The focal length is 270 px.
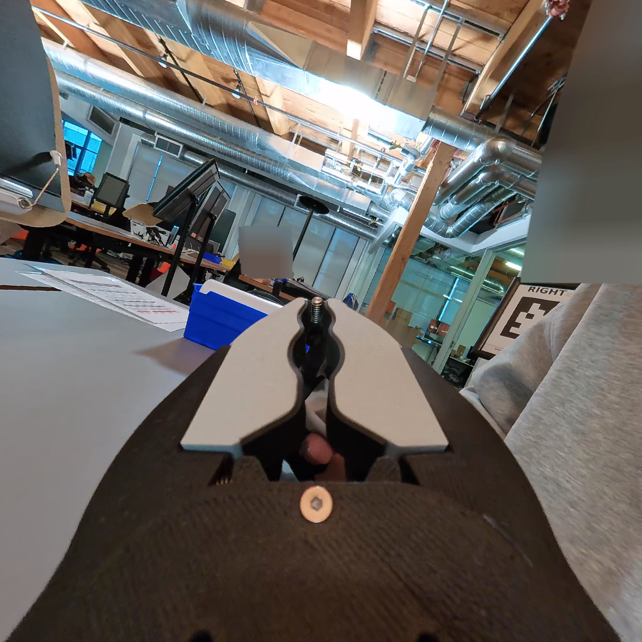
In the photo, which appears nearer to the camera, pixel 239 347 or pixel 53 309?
pixel 239 347

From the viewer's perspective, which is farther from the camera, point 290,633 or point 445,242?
point 445,242

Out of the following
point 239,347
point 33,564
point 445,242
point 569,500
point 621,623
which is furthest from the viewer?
point 445,242

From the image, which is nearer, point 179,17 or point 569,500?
point 569,500

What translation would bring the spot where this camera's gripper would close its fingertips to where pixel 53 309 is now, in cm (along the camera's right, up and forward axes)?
(-39.8, 0.8, 25.8)

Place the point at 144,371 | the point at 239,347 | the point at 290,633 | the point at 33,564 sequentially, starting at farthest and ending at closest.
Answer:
1. the point at 144,371
2. the point at 33,564
3. the point at 239,347
4. the point at 290,633

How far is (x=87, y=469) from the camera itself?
18.5 cm

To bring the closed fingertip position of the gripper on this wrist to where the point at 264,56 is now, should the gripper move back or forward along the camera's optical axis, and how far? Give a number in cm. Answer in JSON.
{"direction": "forward", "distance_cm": 219.2}

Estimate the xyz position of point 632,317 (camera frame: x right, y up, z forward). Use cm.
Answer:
(27.0, 0.3, 23.4)

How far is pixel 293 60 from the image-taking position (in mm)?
2301

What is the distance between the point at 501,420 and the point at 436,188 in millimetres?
3130

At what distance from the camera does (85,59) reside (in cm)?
448.4

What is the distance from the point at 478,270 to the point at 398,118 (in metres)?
2.36

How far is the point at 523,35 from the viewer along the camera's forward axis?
73.93 inches

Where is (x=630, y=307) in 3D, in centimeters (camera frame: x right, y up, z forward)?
(27.5, 1.2, 24.0)

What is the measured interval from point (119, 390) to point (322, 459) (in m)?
0.24

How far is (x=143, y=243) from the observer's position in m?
2.33

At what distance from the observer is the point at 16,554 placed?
0.426ft

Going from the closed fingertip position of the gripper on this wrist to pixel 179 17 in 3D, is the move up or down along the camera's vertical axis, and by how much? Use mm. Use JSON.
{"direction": "up", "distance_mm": 2542}

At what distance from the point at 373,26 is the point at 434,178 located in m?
1.48

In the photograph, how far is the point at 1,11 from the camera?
11.18 inches

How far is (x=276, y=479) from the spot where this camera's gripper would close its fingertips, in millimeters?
175

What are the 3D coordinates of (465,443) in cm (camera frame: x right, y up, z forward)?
(3.4, -2.9, 6.4)

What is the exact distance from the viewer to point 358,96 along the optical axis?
7.693 ft

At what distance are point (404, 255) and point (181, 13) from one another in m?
2.84

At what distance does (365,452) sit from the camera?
69 millimetres

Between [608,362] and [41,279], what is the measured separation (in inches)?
32.36
